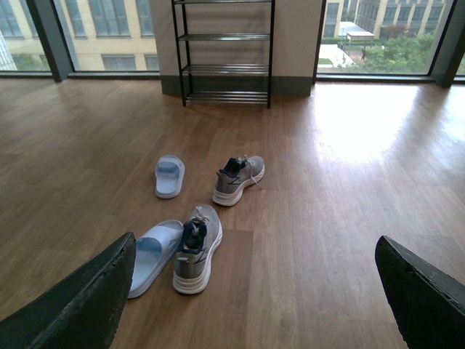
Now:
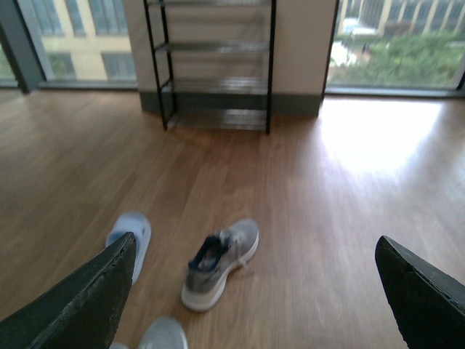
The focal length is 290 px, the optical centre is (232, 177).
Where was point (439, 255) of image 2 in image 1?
hidden
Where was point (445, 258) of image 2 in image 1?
hidden
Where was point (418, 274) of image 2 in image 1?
on the gripper
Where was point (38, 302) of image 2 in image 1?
on the gripper
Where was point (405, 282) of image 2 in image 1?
on the gripper
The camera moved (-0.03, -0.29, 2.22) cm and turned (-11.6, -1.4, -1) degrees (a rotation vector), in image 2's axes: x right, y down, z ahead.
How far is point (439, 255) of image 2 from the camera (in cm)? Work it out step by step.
Match in image 1: hidden, so can't triangulate
Depth ≈ 72.0 cm
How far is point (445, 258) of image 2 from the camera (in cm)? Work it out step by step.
Match in image 1: hidden, so can't triangulate
Depth ≈ 71.2 cm
